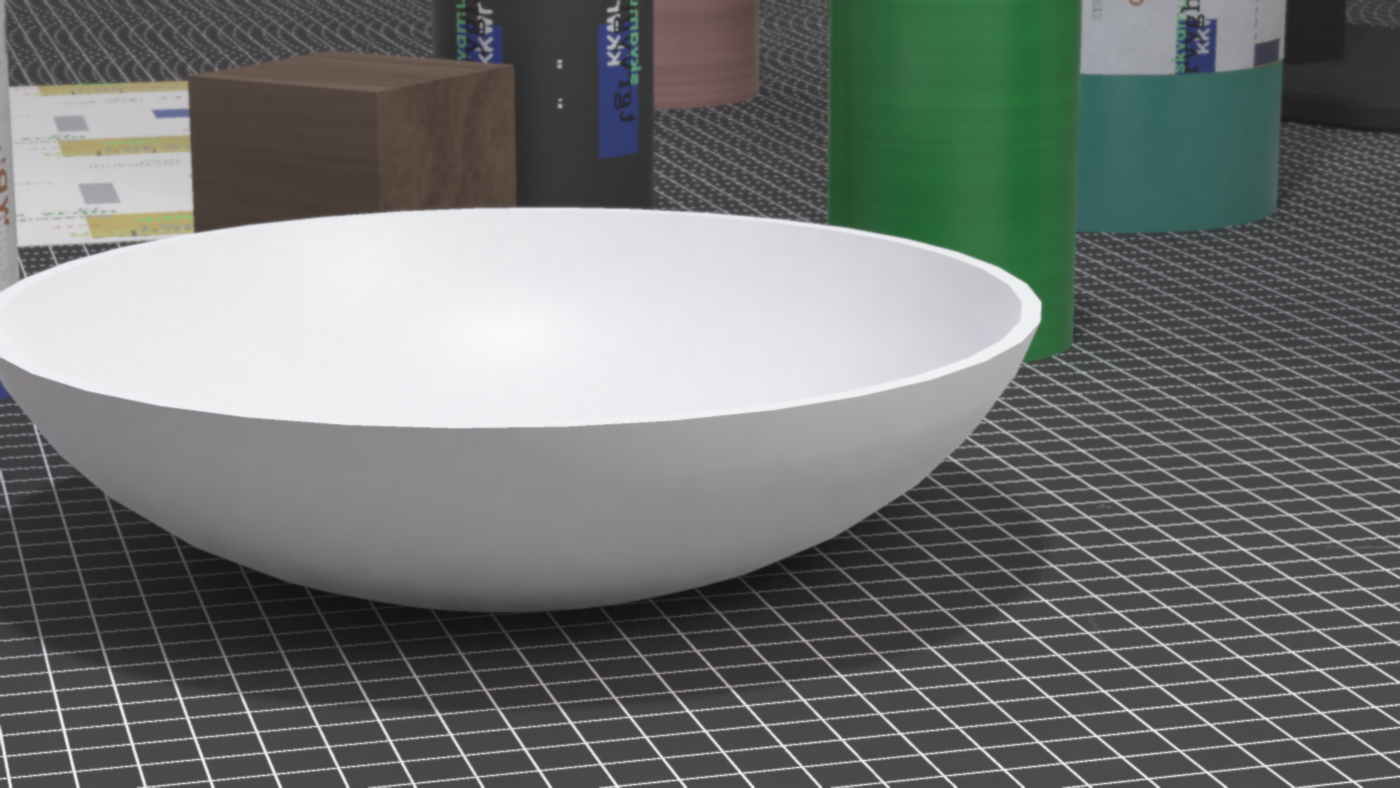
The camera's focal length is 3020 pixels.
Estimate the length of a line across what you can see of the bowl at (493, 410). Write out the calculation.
True size ≈ 14.3 cm
Opposite edges: (23, 410), (988, 410)
Apparent size = 988 - 23 = 965 px
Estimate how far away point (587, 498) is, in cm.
41.1
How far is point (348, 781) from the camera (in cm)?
38.7
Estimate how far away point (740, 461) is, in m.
0.41
